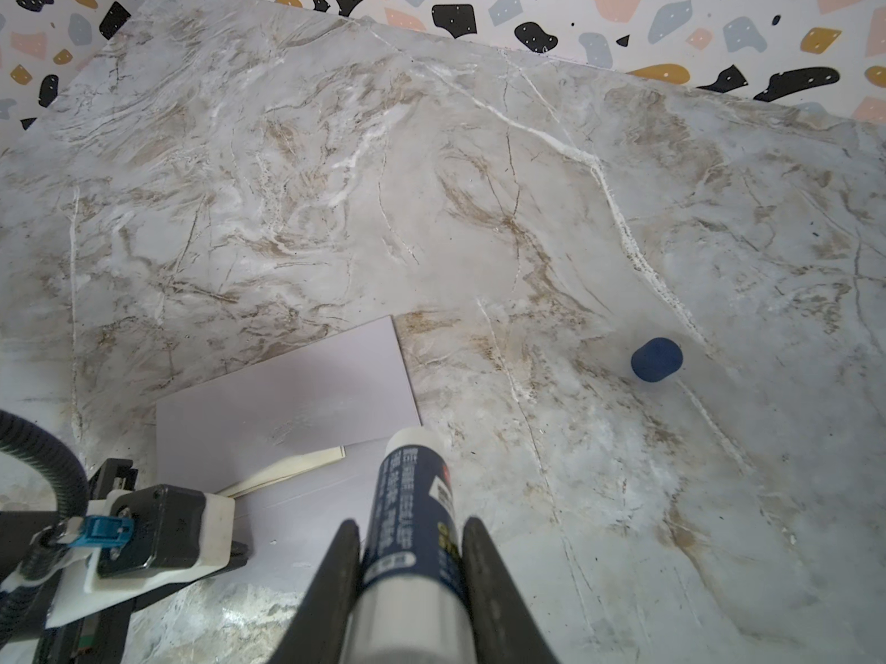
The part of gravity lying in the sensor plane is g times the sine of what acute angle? 21 degrees
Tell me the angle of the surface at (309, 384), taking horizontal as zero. 1 degree
